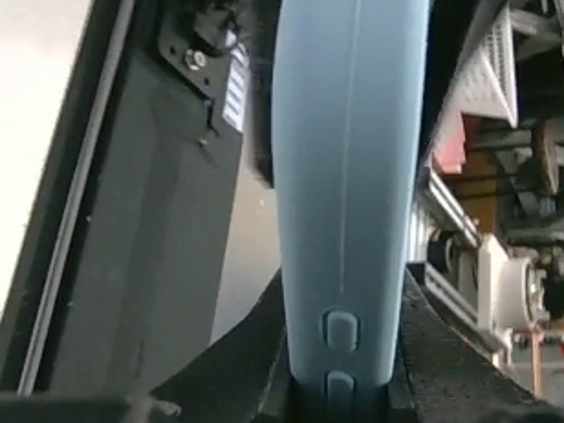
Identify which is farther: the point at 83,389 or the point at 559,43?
the point at 559,43

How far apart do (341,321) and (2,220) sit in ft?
1.044

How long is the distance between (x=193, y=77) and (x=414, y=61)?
44.0cm

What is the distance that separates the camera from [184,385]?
84 mm

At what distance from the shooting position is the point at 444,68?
4.43 inches

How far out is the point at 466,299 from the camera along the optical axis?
3.323 ft

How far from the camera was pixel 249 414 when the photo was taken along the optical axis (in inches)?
2.84

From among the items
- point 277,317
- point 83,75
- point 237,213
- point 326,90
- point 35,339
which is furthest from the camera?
point 237,213

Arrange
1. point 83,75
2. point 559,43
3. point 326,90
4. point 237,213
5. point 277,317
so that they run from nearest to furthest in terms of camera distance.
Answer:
point 326,90
point 277,317
point 83,75
point 237,213
point 559,43

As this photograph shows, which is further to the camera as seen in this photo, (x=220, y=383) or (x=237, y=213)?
(x=237, y=213)

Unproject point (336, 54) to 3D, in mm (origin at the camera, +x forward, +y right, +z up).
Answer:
(66, 5, 15)

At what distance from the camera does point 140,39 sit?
0.458 m

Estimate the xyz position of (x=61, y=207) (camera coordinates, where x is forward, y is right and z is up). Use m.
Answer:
(0.400, -0.118, 0.002)

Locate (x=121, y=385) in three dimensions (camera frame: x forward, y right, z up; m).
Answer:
(0.425, -0.091, -0.099)

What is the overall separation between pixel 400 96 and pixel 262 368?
0.039 metres

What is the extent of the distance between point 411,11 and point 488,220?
152.08 inches

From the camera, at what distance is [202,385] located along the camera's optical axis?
0.083 meters

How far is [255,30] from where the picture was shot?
117 millimetres

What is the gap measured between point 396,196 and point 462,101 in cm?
101.3

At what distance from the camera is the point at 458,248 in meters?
1.031

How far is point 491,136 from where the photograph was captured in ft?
11.511
